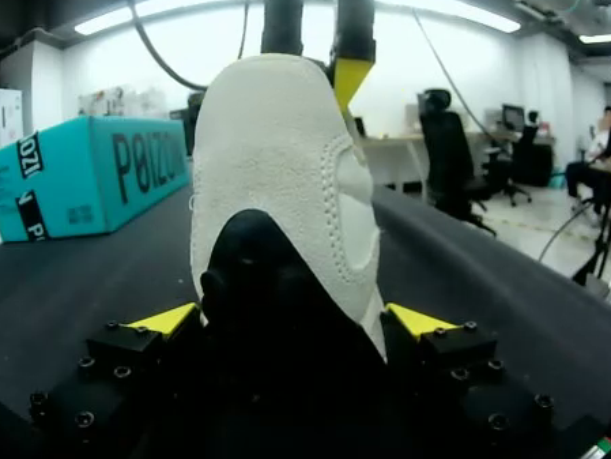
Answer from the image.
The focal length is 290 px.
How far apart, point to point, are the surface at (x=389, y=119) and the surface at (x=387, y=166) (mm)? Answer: Approx. 573 mm
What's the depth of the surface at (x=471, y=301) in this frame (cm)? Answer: Approx. 14.3 cm
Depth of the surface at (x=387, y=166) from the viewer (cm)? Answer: Approx. 327.7 cm
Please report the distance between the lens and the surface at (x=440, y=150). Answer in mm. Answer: Approx. 1727 mm
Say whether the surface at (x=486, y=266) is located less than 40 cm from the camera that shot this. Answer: Yes
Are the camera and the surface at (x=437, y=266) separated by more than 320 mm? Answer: No
